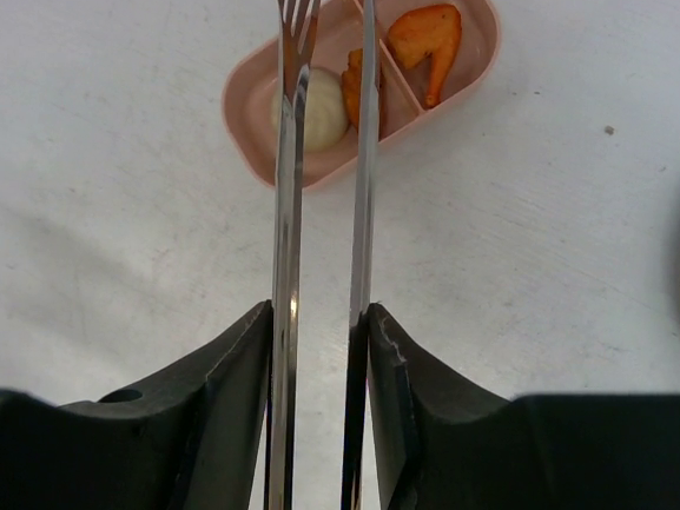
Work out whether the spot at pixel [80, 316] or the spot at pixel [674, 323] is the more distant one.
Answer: The spot at pixel [80, 316].
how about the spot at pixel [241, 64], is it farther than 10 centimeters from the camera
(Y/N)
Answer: Y.
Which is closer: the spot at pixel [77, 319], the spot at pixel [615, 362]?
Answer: The spot at pixel [615, 362].
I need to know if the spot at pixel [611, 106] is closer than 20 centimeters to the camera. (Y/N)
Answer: N.
